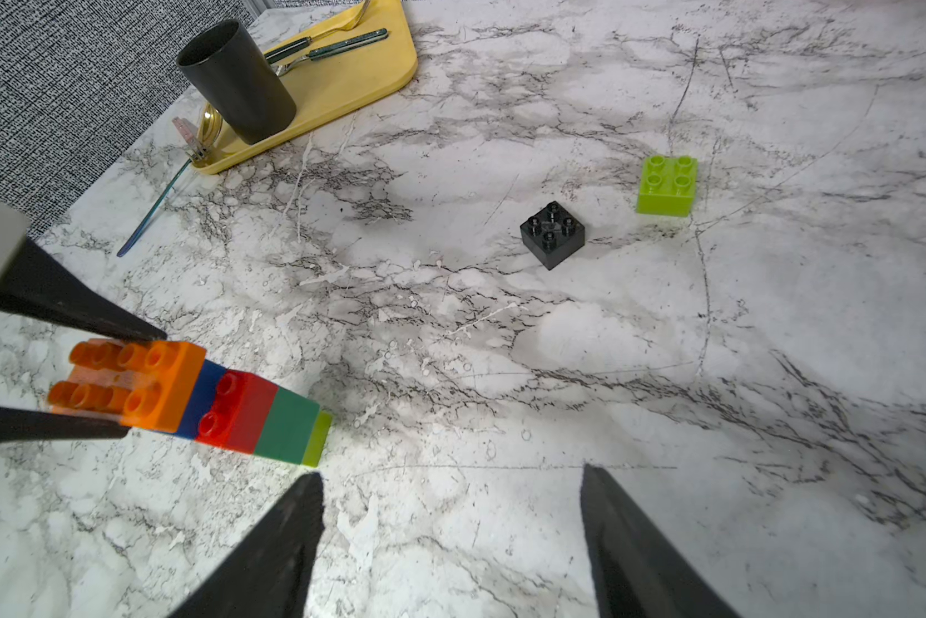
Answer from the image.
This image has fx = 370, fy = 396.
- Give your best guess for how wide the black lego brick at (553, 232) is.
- 4 cm
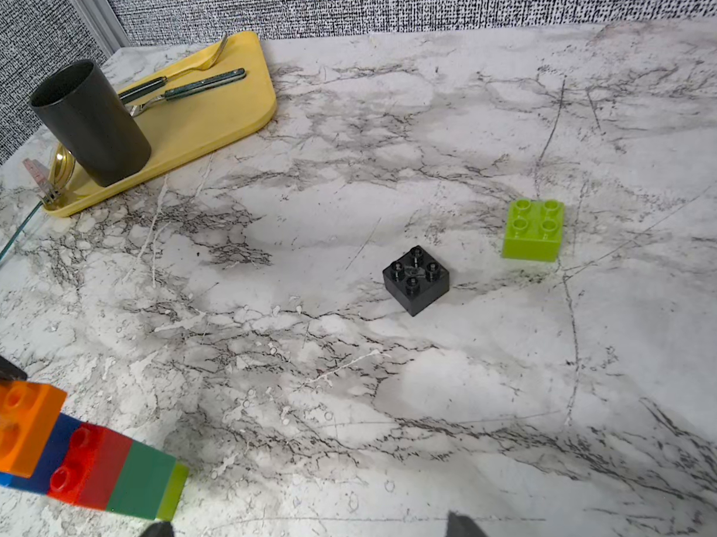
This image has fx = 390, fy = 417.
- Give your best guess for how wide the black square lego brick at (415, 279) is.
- 4 cm
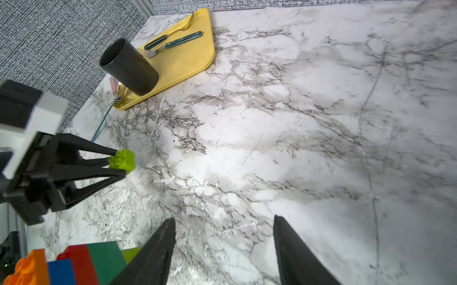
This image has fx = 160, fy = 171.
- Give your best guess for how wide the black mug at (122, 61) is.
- 7 cm
